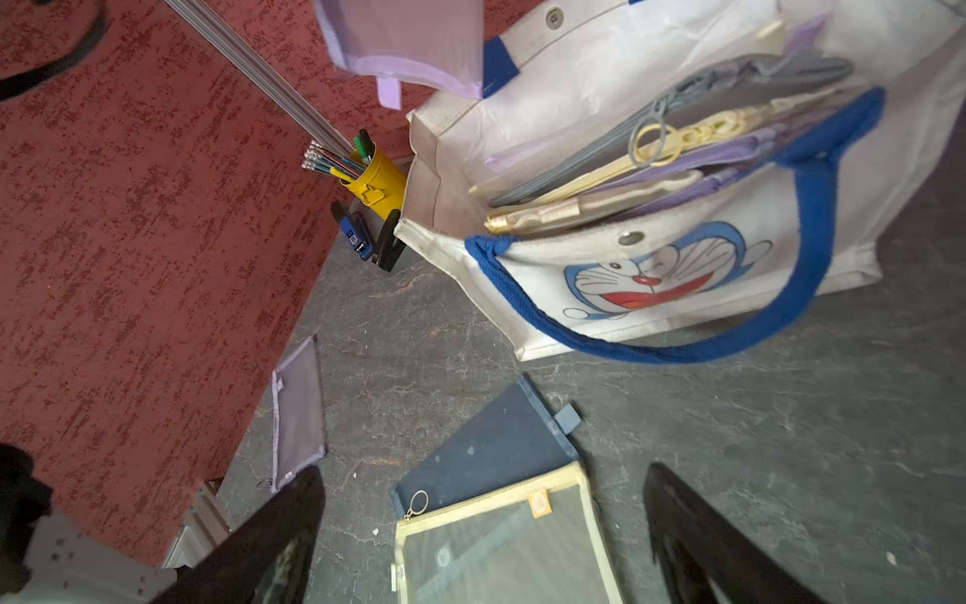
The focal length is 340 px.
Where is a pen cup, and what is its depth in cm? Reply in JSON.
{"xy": [377, 187], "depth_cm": 60.6}
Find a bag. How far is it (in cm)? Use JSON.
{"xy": [766, 244], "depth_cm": 21.5}
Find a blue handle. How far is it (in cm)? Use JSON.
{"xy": [813, 154], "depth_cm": 13.3}
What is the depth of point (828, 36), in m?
0.187
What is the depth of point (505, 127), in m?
0.340
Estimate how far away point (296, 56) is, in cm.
63.9
